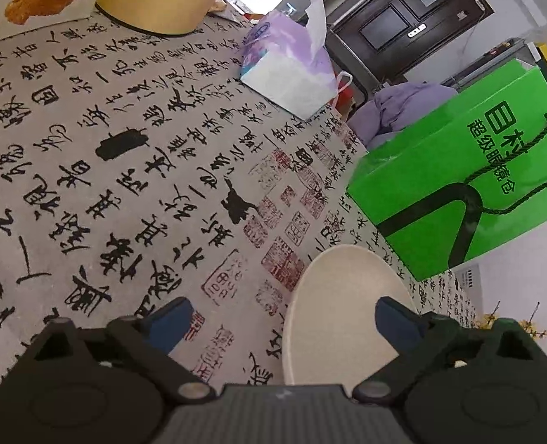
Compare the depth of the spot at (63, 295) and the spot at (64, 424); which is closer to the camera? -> the spot at (64, 424)
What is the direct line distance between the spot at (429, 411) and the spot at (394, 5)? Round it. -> 4.99 m
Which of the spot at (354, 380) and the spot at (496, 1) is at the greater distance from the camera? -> the spot at (496, 1)
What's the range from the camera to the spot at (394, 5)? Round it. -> 3.44 m
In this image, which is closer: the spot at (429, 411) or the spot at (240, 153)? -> the spot at (429, 411)
